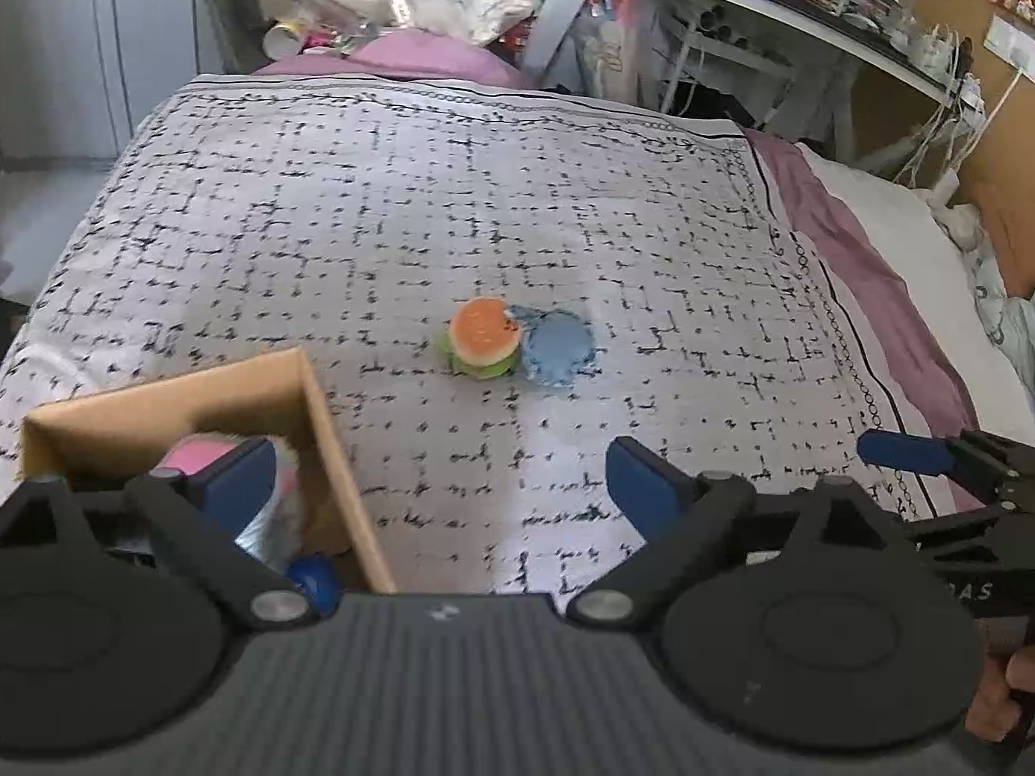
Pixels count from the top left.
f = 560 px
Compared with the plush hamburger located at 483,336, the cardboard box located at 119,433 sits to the left in the photo.
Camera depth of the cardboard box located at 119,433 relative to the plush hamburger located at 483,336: closer.
